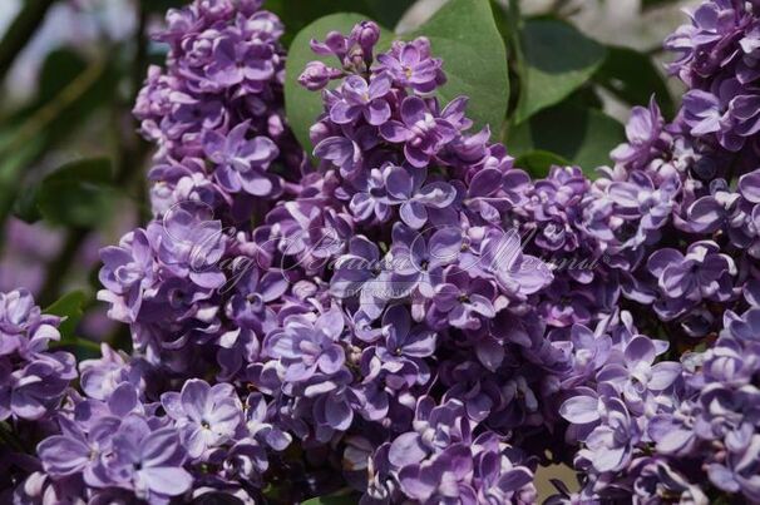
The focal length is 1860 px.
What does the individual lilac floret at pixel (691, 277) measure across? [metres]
0.024 m
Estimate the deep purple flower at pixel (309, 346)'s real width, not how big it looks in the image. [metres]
0.022 m
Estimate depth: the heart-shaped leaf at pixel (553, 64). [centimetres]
72.4 cm
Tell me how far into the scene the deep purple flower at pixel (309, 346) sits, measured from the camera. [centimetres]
53.7 cm
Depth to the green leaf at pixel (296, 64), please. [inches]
24.3 in
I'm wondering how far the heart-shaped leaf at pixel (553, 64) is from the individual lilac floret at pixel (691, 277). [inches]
7.1 in
